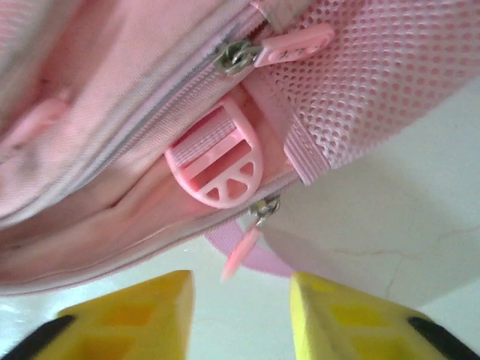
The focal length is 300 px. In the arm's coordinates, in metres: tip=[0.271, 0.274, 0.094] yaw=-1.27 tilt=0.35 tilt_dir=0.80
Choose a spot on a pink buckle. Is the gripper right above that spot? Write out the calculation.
Pink buckle: pixel (217, 165)
Where the gripper would land: (265, 215)
Error right in the image ≈ -0.013 m
Error up in the image ≈ 0.036 m
Image right, in the arm's axes = (cos(yaw), sin(yaw)) = (cos(-1.27), sin(-1.27)) = (0.296, -0.955)
Image up, in the arm's axes = (-sin(yaw), cos(yaw)) = (0.955, 0.296)
Move = error right × image right + error up × image up = -0.013 × (0.296, -0.955) + 0.036 × (0.955, 0.296) = (0.031, 0.023) m
Target = tip + move = (0.271, 0.274) + (0.031, 0.023) = (0.302, 0.297) m
Length of the move = √(0.031² + 0.023²) = 0.039 m
Lined up (within 0.02 m)? 0.039 ≥ 0.02, so no
